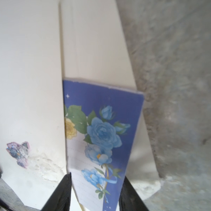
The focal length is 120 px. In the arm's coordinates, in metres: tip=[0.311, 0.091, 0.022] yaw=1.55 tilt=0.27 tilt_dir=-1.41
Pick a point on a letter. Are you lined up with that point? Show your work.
Letter: pixel (103, 128)
Going straight down, the gripper lands at: (91, 180)
Error right in the picture ≈ 0.007 m
Error up in the picture ≈ 0.048 m
Picture right, in the arm's axes = (cos(yaw), sin(yaw)) = (cos(1.55), sin(1.55)) = (0.021, 1.000)
Picture up, in the arm's axes = (-sin(yaw), cos(yaw)) = (-1.000, 0.021)
Move = error right × picture right + error up × picture up = 0.007 × (0.021, 1.000) + 0.048 × (-1.000, 0.021) = (-0.048, 0.008) m
Goal = tip + move = (0.311, 0.091) + (-0.048, 0.008) = (0.263, 0.099) m
Distance to move = √((-0.048)² + 0.008²) = 0.049 m
Lined up (within 0.02 m)? 0.049 ≥ 0.02, so no
